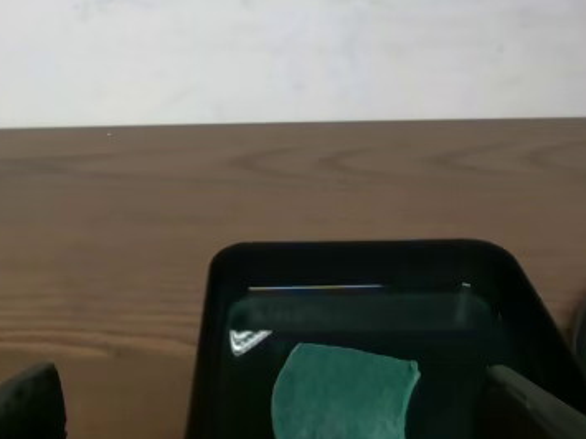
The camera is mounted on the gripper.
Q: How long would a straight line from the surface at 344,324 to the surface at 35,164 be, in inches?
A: 14.8 in
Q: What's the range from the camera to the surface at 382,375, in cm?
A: 26.9 cm
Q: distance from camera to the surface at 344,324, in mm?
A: 337 mm
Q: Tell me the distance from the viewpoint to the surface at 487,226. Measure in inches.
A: 17.3 in
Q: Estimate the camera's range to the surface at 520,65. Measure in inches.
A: 23.2 in
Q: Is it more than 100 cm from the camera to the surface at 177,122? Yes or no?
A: no
